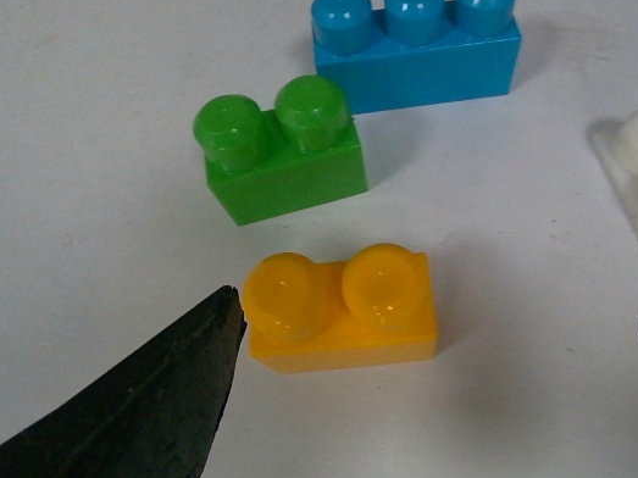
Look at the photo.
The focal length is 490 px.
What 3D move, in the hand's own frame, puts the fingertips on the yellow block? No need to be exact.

You'd move 2 cm to the left, 3 cm down and 3 cm forward.

